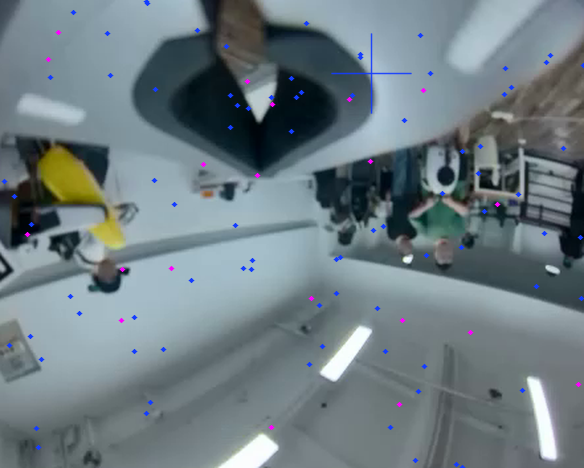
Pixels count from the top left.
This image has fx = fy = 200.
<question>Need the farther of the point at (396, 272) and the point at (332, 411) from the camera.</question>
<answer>The point at (396, 272).</answer>
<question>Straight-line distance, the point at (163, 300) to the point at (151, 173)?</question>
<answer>About 142 cm.</answer>
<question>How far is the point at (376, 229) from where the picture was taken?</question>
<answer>About 721 cm.</answer>
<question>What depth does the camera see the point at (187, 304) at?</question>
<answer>About 208 cm.</answer>
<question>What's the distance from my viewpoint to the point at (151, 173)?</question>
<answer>About 184 cm.</answer>
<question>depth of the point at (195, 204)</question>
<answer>About 226 cm.</answer>
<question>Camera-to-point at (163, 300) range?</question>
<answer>About 186 cm.</answer>
